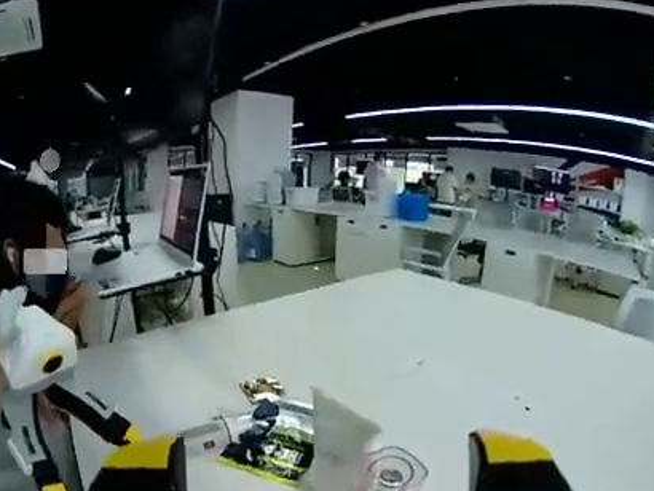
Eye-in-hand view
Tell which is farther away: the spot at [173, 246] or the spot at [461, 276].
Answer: the spot at [461, 276]
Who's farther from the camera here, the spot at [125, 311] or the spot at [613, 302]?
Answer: The spot at [613, 302] is the farther one.
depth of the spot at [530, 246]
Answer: Close to 2.19 m.
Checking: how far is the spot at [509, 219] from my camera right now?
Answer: About 3.91 m.
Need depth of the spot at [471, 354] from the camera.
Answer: The depth is 0.63 m.
